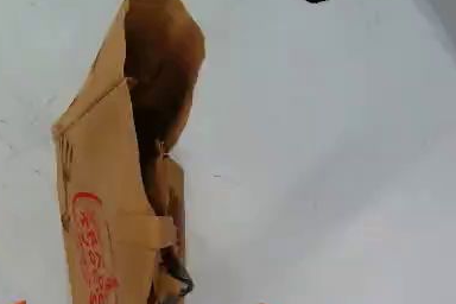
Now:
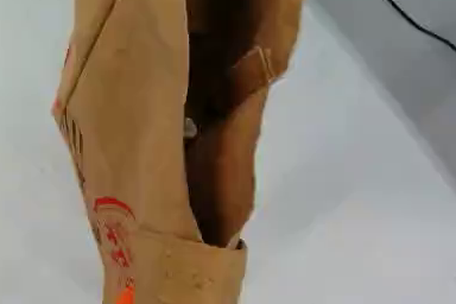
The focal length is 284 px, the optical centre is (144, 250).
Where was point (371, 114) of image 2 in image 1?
[437, 75]
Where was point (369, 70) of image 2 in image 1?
[437, 17]
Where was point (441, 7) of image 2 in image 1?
out of view
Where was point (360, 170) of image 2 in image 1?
[420, 148]
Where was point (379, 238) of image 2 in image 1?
[436, 234]
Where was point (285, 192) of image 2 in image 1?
[324, 176]
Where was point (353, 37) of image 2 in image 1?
out of view
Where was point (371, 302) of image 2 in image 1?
out of view
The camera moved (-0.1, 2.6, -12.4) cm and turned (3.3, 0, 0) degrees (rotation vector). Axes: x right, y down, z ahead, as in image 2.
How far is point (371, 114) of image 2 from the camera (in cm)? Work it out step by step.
Same point in image 1: (437, 75)
Lens distortion: too large to triangulate
Depth ≈ 56.1 cm
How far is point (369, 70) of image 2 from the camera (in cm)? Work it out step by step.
Same point in image 1: (437, 17)
Lens distortion: too large to triangulate
Depth ≈ 54.7 cm
